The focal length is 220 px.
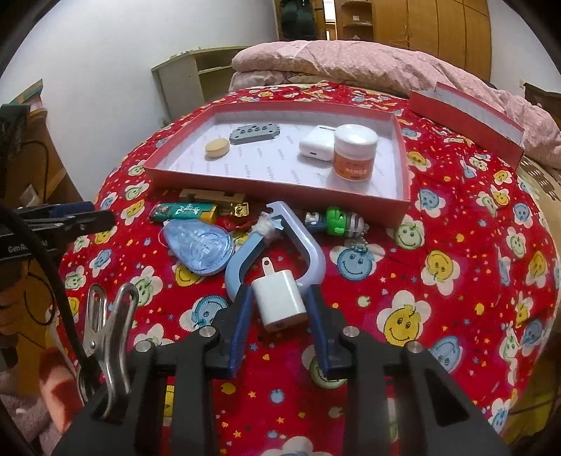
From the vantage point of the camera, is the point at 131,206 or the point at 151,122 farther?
the point at 151,122

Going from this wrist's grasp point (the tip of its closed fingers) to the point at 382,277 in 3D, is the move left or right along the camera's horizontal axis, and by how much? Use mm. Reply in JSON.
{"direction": "right", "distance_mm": 70}

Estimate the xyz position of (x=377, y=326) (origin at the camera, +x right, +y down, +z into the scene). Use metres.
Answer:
(0.062, 0.058, 0.120)

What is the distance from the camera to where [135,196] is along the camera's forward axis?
0.770ft

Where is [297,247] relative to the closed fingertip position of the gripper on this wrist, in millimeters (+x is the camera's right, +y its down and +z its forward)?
(10, -28, 21)

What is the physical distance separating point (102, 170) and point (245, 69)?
3.424 ft

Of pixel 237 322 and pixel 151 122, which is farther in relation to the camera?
pixel 151 122

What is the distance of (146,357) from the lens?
5.8 centimetres

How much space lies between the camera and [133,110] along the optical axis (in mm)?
1008

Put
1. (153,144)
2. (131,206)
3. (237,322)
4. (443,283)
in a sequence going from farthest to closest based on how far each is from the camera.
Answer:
(153,144)
(131,206)
(443,283)
(237,322)

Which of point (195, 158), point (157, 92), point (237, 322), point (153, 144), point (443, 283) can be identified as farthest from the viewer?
point (157, 92)

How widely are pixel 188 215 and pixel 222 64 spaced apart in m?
1.742

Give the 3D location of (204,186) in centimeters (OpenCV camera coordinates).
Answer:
(-7.3, -4.7, 19.3)

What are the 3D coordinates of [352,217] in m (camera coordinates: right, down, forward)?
(0.052, -0.013, 0.151)

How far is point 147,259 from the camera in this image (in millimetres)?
170

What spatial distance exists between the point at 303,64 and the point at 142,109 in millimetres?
1156

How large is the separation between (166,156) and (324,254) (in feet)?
0.780

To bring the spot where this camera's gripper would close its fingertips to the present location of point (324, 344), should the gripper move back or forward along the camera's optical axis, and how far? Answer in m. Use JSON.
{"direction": "back", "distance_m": 0.056}

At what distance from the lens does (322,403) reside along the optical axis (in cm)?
9.5

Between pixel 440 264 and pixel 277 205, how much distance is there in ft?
0.446

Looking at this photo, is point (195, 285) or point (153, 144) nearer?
point (195, 285)

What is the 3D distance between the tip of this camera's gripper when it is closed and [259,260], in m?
0.037

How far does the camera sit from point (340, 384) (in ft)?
0.331

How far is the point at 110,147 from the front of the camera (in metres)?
0.959

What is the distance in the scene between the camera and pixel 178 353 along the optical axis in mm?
67

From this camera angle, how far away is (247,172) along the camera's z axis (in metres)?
0.219
